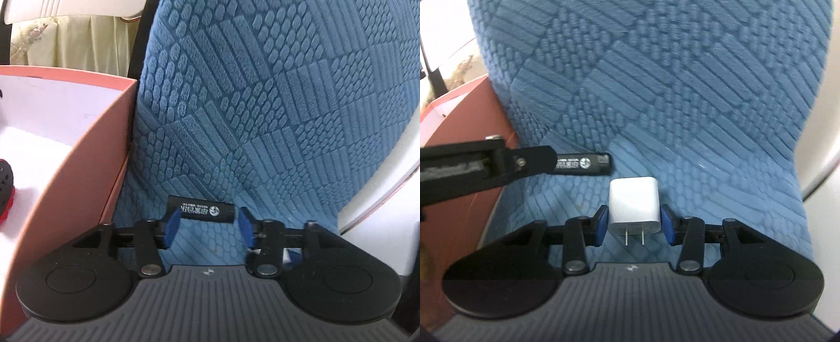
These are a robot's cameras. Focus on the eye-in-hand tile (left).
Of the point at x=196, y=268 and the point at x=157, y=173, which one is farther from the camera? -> the point at x=157, y=173
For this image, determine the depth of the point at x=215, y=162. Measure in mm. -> approximately 243 millimetres
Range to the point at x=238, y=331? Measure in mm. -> approximately 37 millimetres
